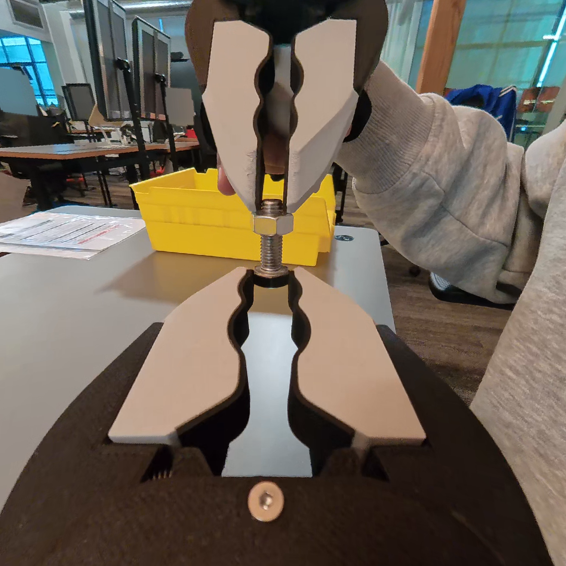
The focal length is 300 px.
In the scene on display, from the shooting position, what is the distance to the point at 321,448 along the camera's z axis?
72 millimetres

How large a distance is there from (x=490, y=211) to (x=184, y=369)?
29.5 centimetres

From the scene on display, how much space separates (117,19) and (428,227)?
123.2 centimetres

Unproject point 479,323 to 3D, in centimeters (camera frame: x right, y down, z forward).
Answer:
(95.3, 20.7, 149.8)

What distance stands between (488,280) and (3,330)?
1.580 ft

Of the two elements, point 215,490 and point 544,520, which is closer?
point 215,490

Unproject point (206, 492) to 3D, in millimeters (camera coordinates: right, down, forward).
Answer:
(-13, 36, 49)

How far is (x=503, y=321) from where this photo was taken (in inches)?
59.71

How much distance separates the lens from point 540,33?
4710 millimetres

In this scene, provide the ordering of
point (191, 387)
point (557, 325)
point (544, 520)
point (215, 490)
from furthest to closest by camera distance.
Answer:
1. point (557, 325)
2. point (544, 520)
3. point (191, 387)
4. point (215, 490)

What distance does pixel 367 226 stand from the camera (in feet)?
9.603

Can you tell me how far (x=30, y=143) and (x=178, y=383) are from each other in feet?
13.309

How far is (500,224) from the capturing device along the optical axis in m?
0.272

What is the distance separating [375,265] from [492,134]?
0.228 m

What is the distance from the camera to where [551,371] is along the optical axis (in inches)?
6.20

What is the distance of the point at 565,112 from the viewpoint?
3.286 m

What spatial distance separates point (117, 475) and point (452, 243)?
1.000 ft

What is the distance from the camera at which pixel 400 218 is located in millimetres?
284

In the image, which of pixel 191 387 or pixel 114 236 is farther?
pixel 114 236

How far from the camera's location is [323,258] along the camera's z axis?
0.482 metres

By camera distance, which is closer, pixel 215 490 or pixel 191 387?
pixel 215 490

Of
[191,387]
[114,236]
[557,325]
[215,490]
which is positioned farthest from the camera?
[114,236]

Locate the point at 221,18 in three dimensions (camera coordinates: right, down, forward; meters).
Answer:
(-0.029, -0.121, 0.144)
